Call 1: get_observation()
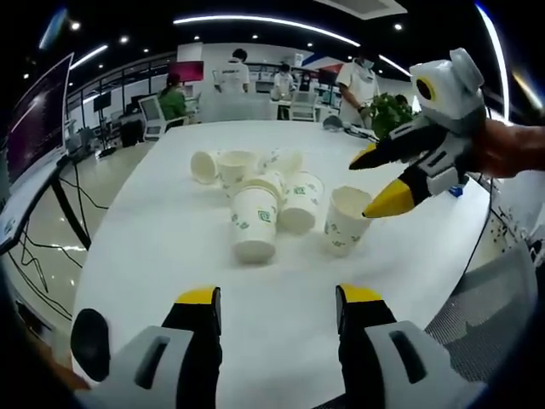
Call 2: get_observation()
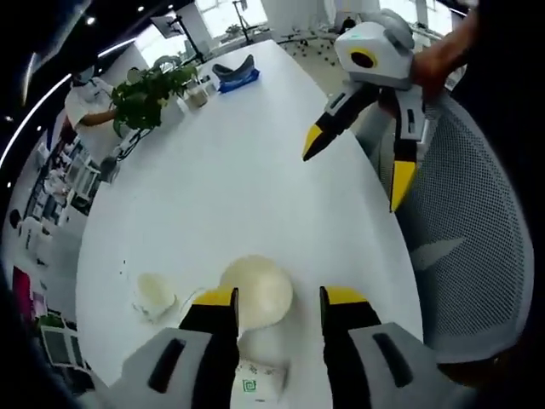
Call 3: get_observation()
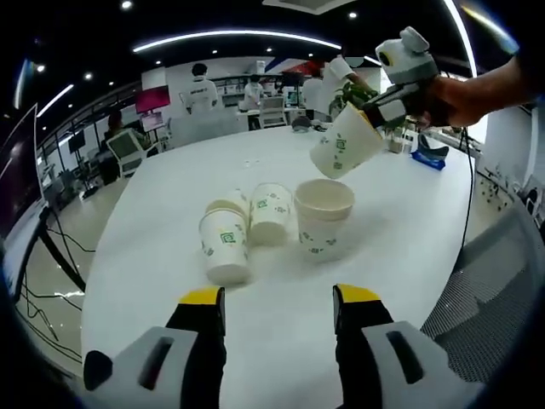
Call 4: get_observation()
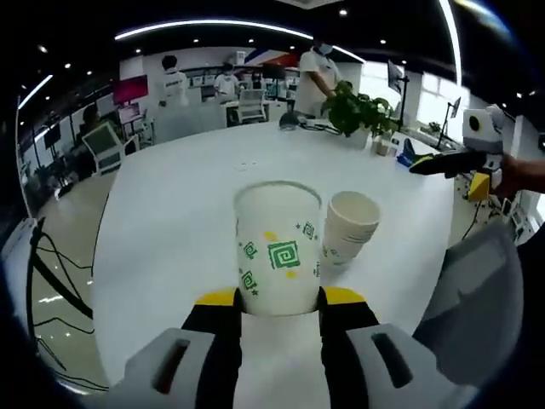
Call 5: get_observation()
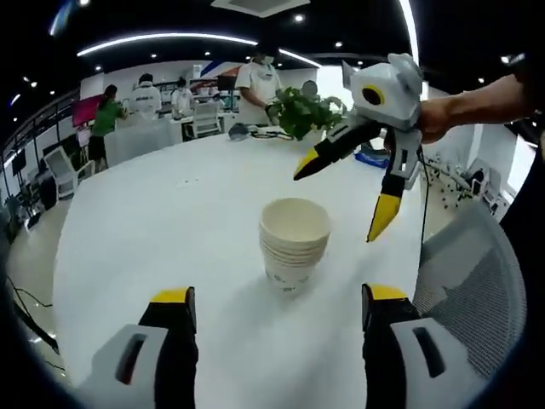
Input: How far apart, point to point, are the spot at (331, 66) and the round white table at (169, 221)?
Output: roughly 6544 millimeters
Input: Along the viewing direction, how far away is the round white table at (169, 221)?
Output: roughly 341 millimeters
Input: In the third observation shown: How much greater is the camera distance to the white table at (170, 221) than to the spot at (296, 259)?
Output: roughly 87 millimeters
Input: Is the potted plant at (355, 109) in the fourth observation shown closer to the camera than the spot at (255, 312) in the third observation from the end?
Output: no
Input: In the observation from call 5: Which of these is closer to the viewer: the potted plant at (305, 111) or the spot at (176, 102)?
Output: the potted plant at (305, 111)
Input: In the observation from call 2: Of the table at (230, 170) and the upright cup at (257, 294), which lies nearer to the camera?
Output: the upright cup
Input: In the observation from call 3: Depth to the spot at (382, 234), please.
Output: roughly 279 millimeters
